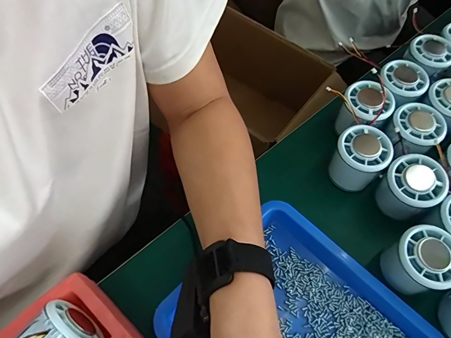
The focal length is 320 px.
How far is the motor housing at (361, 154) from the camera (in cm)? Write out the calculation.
Edge pixels: (359, 124), (359, 190)
True span ≈ 7.4 cm
Apparent span = 190 - 124 = 66 px
Depth = focal length · true span / apparent span = 320 · 7.4 / 66 = 35.9 cm
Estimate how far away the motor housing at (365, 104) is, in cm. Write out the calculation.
Edge pixels: (340, 107), (395, 107)
True span ≈ 6.6 cm
Apparent span = 395 - 340 = 55 px
Depth = focal length · true span / apparent span = 320 · 6.6 / 55 = 38.4 cm
